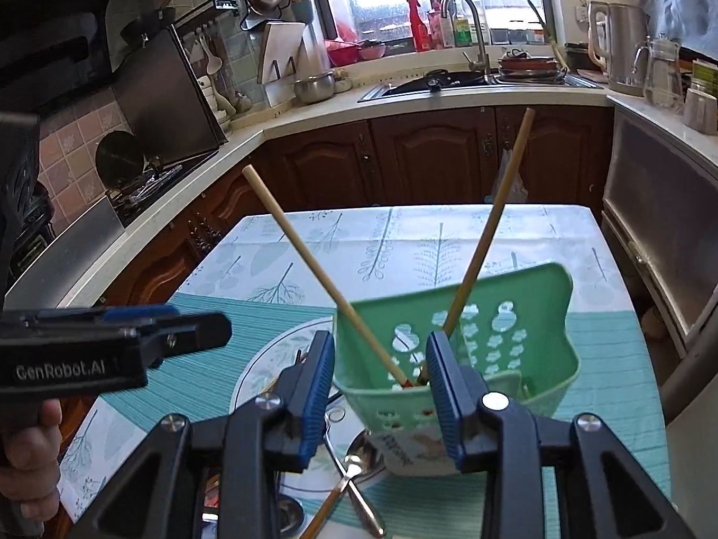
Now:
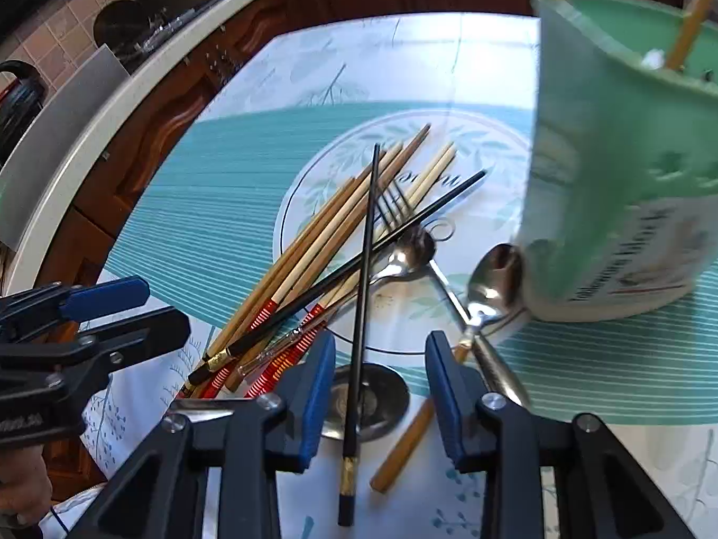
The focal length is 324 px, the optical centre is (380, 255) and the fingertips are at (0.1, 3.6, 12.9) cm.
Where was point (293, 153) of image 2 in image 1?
[246, 344]
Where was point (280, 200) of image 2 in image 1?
[235, 381]
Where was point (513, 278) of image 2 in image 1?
[372, 452]
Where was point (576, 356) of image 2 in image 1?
[421, 499]
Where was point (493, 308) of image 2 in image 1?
[360, 468]
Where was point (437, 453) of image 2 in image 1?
out of view
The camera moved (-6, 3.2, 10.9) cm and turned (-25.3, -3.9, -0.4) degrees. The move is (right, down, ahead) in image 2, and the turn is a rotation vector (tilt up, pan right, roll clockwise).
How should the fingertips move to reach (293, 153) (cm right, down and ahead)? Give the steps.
In image 1: (246, 344)
Lens distortion: too large to triangulate
Depth ≈ 27.8 cm
Right of the camera ≈ -7.9 cm
Down from the camera ≈ -9.3 cm
Offset = (right, down, depth) - fingertips = (-7.9, -9.3, 27.8) - (0.1, 3.6, 12.9) = (-8.0, -12.9, 14.9) cm
Would closing now pinch that exact spot? no
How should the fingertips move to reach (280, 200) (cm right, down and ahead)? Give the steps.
In image 1: (235, 381)
Lens distortion: too large to triangulate
Depth ≈ 25.2 cm
Right of the camera ≈ -8.1 cm
Down from the camera ≈ -4.4 cm
Offset = (right, down, depth) - fingertips = (-8.1, -4.4, 25.2) - (0.1, 3.6, 12.9) = (-8.2, -8.0, 12.3) cm
Would closing now pinch that exact spot? no
